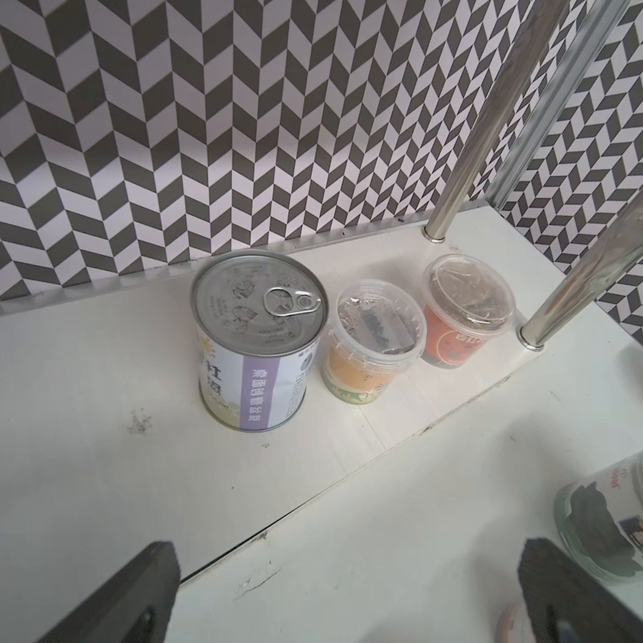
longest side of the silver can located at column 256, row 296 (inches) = 4.2
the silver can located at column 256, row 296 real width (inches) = 2.5
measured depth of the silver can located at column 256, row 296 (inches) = 7.9
